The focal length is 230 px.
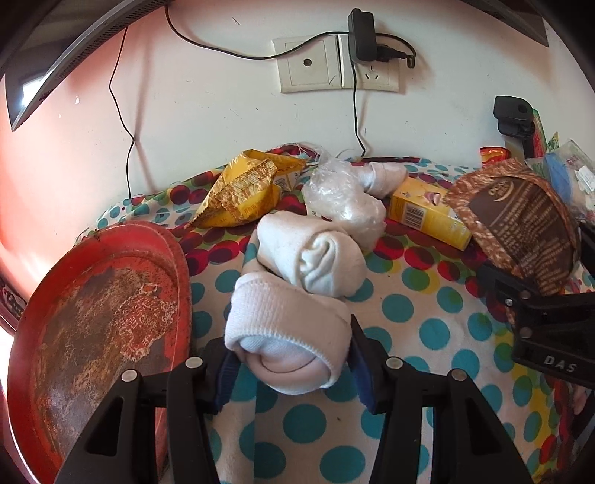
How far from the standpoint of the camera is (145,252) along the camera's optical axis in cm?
22.3

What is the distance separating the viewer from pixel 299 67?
0.222 m

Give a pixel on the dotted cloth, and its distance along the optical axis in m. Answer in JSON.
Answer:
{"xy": [409, 335], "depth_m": 0.133}

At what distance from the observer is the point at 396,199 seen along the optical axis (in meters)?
0.197

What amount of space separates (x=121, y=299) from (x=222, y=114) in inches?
10.85

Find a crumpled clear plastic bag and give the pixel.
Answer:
[342,197]

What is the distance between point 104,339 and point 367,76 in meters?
0.430

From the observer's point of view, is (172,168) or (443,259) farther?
(172,168)

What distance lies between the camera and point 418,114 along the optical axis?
0.856 ft

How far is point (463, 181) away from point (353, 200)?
0.081 m

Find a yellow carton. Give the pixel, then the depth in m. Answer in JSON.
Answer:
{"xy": [427, 212], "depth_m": 0.181}

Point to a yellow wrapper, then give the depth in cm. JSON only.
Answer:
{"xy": [242, 190], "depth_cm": 20.0}

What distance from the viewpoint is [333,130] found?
0.964 ft

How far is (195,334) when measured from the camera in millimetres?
153

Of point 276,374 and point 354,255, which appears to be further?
point 354,255

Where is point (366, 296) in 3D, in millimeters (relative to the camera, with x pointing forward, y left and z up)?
(160, -53, -29)

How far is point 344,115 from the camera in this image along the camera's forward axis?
0.277m

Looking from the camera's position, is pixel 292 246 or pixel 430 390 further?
pixel 292 246

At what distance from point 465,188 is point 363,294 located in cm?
10.5

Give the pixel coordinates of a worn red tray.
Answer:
(93, 317)

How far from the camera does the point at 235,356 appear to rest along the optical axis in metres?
0.086

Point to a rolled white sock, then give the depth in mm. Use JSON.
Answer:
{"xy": [288, 328], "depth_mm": 76}

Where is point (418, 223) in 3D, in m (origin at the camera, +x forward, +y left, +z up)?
(0.195, -0.121, 0.032)
